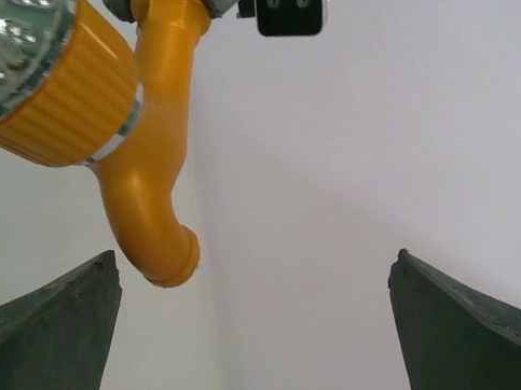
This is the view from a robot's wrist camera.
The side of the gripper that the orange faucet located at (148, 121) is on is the left.
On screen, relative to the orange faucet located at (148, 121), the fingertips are lower.
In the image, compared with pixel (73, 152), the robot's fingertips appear lower.
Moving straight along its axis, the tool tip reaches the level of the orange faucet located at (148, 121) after 1.9cm.
